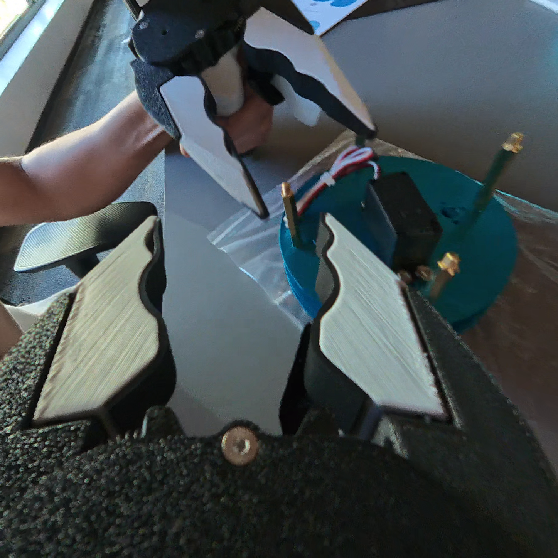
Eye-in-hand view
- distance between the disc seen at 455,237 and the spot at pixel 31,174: 46.0 centimeters
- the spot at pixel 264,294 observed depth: 22.1 centimeters
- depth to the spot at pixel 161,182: 143.6 centimeters
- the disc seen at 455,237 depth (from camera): 17.2 centimeters
